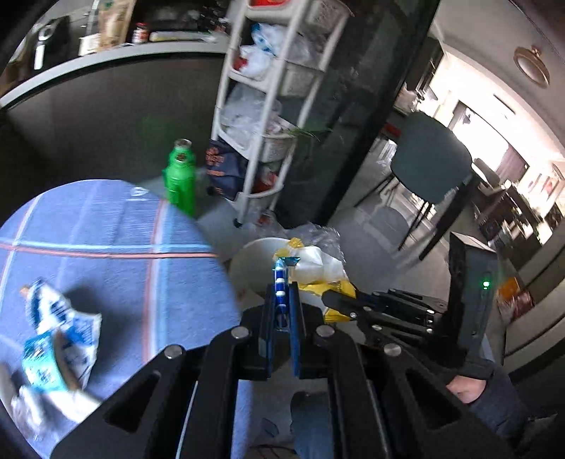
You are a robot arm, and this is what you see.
Query: Please determine how far apart the green bottle @ [182, 176] and the dark chair @ [431, 158] are. Use cm.
Result: 129.5 centimeters
Query: Is the dark chair @ [431, 158] out past 40 centimeters from the camera?
Result: yep
Query: I need the actual distance from the white bin @ [247, 261] to the round blue table @ [117, 230], not the on-screen one. Use cm.
Result: 26.4 centimeters
Query: How far into the scene is the white bin @ [247, 261], counting from the camera (cm)?
Result: 44.3 centimeters
Query: I'm trying to tell which is farther from the camera, the round blue table @ [117, 230] or the green bottle @ [182, 176].
Result: the green bottle
